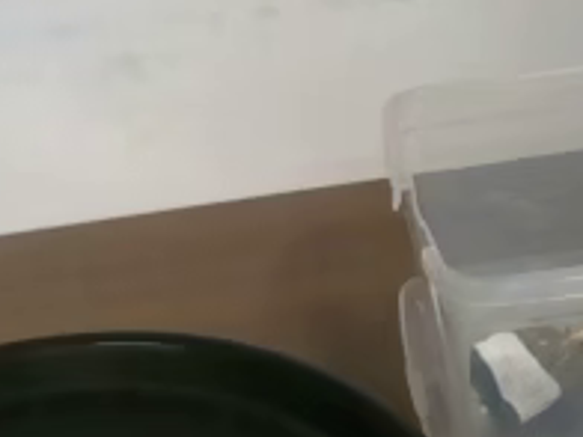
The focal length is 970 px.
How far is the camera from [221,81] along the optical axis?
59.9 cm

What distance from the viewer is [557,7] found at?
0.588 metres

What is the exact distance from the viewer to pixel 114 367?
1.448 ft

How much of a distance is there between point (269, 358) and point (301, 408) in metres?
0.029

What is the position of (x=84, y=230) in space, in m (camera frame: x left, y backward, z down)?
(0.134, -0.624, 0.009)

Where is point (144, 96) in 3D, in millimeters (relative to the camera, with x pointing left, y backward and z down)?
(91, -602, -74)

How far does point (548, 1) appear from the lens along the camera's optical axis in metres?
0.586

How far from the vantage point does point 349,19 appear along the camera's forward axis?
58.6 cm

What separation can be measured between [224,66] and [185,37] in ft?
0.095

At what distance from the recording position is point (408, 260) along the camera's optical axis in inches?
20.60

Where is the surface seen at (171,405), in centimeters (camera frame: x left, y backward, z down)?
(5.3, -42.0, 8.3)

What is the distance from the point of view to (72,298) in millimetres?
540

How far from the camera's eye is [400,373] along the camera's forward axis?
1.396ft

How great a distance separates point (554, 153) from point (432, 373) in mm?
125

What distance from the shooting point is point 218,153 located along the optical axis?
24.36 inches
